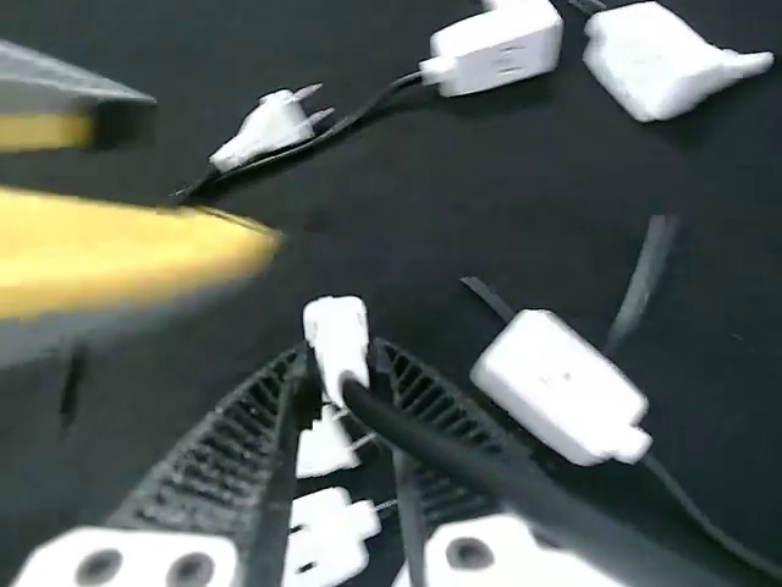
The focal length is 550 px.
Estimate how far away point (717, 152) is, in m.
0.249
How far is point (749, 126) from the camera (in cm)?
25.4
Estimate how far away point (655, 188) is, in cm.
24.4
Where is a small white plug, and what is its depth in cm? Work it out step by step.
Position in the image: (277, 125)
Opposite edges: (259, 103), (277, 150)
Span in pixels = √((277 - 259)² + (150 - 103)²) = 50 px
True span ≈ 2.3 cm
Depth = focal length · true span / span in pixels = 550 · 2.3 / 50 = 25.3 cm
